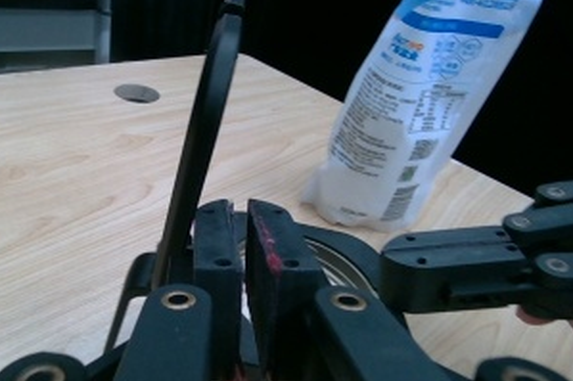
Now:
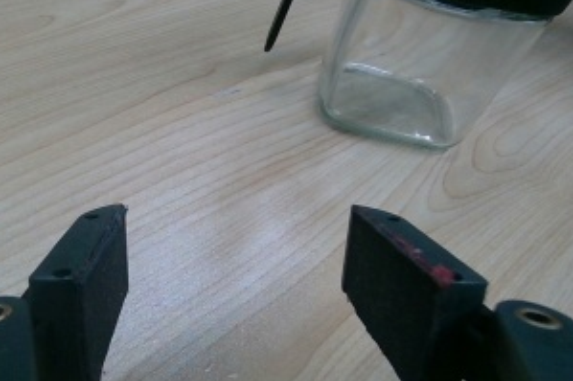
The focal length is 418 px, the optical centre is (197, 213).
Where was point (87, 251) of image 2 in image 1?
on the gripper
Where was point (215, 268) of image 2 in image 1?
out of view
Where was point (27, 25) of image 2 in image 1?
out of view
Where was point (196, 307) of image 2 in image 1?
out of view
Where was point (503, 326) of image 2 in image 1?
on the gripper
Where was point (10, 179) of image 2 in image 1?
out of view
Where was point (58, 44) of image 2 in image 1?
out of view
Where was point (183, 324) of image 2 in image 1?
out of view
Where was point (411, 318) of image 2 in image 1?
on the gripper
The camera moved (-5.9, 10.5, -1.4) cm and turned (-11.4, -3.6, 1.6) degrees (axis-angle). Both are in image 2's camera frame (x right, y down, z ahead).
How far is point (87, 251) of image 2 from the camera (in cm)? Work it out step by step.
In image 1: it moves with the camera, so can't triangulate
Estimated depth ≈ 7.6 cm
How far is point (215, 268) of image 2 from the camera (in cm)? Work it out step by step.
In image 1: out of view, so can't triangulate
Estimated depth ≈ 14.4 cm
